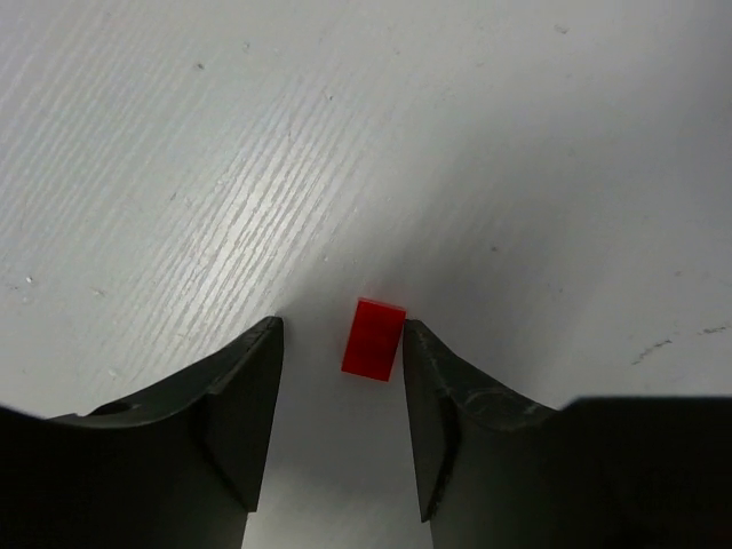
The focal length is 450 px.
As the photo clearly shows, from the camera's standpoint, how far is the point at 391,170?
0.483ft

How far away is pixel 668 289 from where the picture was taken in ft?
0.50

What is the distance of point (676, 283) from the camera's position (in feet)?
0.50

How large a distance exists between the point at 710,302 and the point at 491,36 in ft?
0.39

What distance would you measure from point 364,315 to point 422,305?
0.02 meters

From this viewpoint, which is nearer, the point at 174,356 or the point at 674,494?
the point at 674,494

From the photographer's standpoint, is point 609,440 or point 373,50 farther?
point 373,50

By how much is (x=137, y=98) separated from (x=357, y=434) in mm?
132

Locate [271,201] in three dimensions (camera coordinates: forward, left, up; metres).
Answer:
(0.147, 0.028, 0.025)

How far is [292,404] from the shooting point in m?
0.15

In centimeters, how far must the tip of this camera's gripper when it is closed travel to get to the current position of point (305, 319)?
1.2

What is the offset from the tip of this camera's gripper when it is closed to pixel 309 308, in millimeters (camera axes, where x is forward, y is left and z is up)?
(1, 11, 7)

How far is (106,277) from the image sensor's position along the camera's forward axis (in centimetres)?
14.8

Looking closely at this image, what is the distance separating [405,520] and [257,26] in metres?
0.17

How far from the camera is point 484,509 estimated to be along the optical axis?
2.40 inches

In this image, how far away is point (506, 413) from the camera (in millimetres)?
72

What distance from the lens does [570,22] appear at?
14.5cm

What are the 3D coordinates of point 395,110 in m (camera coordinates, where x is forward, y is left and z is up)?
(0.146, -0.012, 0.055)

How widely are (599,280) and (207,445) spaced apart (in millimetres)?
134

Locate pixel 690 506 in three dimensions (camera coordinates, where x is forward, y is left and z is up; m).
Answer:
(0.029, -0.022, -0.015)

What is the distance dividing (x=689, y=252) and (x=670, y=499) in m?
0.16

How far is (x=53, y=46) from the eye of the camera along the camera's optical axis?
14.2 cm

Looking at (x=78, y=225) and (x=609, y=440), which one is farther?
(x=78, y=225)

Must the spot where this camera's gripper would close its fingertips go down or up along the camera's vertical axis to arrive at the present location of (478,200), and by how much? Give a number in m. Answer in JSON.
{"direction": "up", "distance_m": 0.043}

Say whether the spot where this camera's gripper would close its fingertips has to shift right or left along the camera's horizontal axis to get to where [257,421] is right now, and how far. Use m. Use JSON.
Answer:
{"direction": "left", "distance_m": 0.021}
